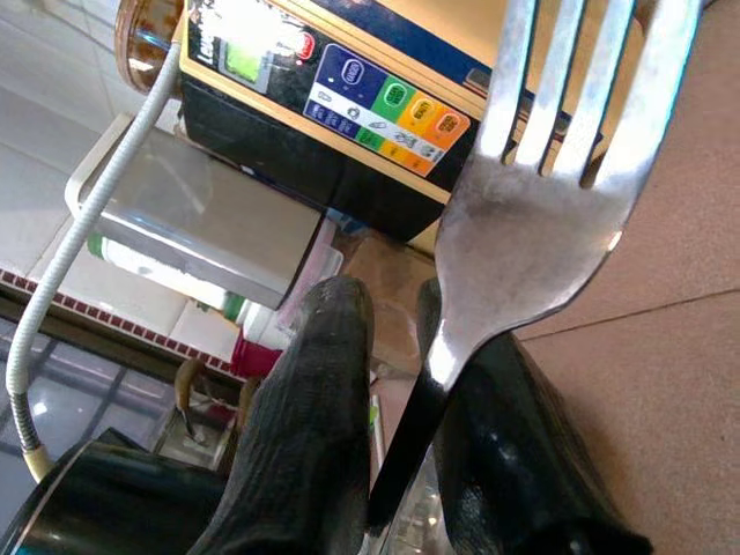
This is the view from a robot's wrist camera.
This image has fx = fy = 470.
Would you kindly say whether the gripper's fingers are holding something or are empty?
The gripper's fingers are holding something.
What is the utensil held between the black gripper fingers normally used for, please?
Picking up and eating food
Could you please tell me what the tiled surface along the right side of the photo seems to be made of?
It seems to be made of ceramic or stone tile.
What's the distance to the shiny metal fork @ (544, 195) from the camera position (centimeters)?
Close to 7.1 cm.
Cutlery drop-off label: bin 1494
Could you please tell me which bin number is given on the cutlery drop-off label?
Bin 1494
